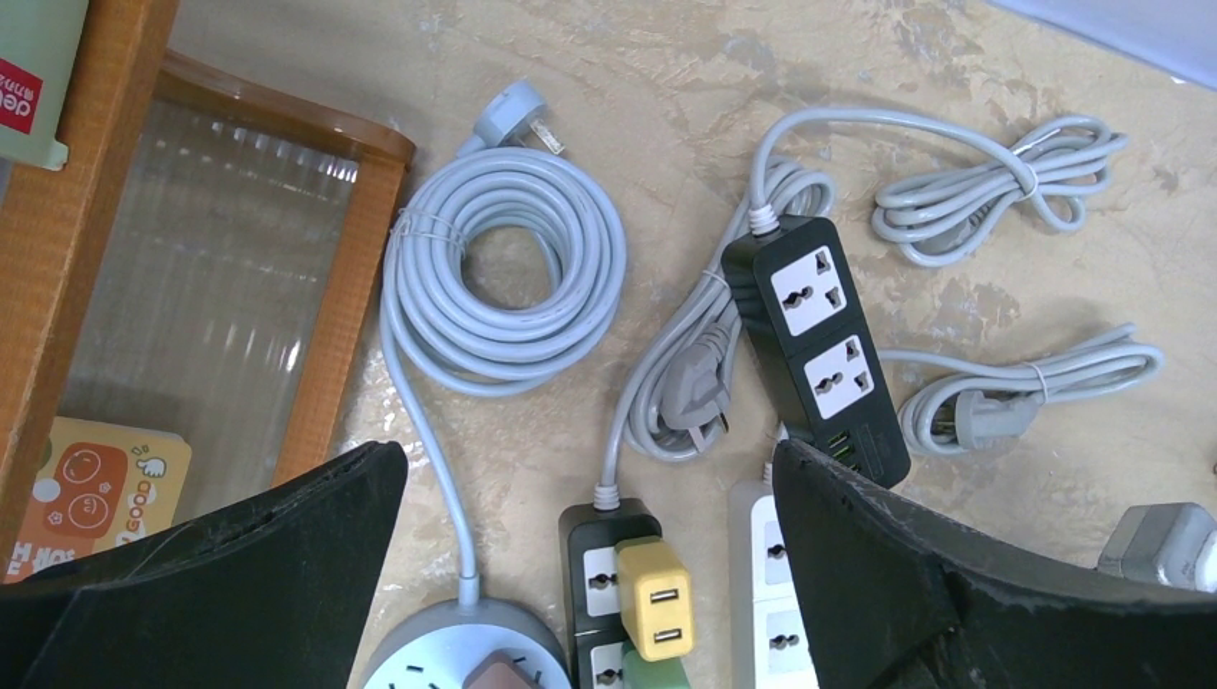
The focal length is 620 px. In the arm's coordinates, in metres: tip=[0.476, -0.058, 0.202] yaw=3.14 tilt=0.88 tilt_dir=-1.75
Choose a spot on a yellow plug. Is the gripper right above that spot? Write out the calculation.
Yellow plug: at (652, 574)
Spot straight below the gripper: (526, 408)
Offset right in the picture ≈ 0.049 m
Offset up in the picture ≈ -0.068 m
Picture right, in the arm's axes = (cos(yaw), sin(yaw)) = (cos(3.14), sin(3.14)) = (-1.000, 0.002)
Picture up, in the arm's axes = (-sin(yaw), cos(yaw)) = (-0.002, -1.000)
Move = offset right × picture right + offset up × picture up = 0.049 × (-1.000, 0.002) + (-0.068) × (-0.002, -1.000) = (-0.049, 0.068) m
New position = tip + move = (0.476, -0.058) + (-0.049, 0.068) = (0.427, 0.010) m
Length of the move = √((-0.049)² + 0.068²) = 0.084 m
Lined up (within 0.02 m)? 0.084 ≥ 0.02, so no
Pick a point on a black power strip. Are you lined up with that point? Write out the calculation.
Black power strip: at (784, 266)
Spot straight below the gripper: (526, 408)
Offset right in the picture ≈ 0.114 m
Offset up in the picture ≈ 0.069 m
Picture right, in the arm's axes = (cos(yaw), sin(yaw)) = (cos(3.14), sin(3.14)) = (-1.000, 0.002)
Picture up, in the arm's axes = (-sin(yaw), cos(yaw)) = (-0.002, -1.000)
Move = offset right × picture right + offset up × picture up = 0.114 × (-1.000, 0.002) + 0.069 × (-0.002, -1.000) = (-0.114, -0.069) m
New position = tip + move = (0.476, -0.058) + (-0.114, -0.069) = (0.362, -0.127) m
Length of the move = √((-0.114)² + (-0.069)²) = 0.133 m
Lined up (within 0.02 m)? 0.133 ≥ 0.02, so no
